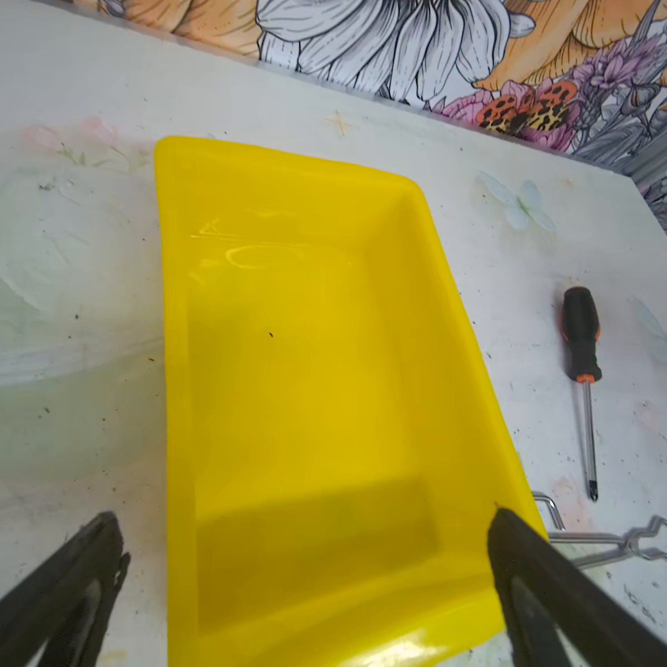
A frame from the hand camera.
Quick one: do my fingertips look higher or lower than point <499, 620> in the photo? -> Higher.
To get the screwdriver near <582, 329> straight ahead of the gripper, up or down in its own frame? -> Down.
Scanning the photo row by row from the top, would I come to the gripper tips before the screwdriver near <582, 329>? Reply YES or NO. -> NO.
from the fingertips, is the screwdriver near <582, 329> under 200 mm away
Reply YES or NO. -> NO.
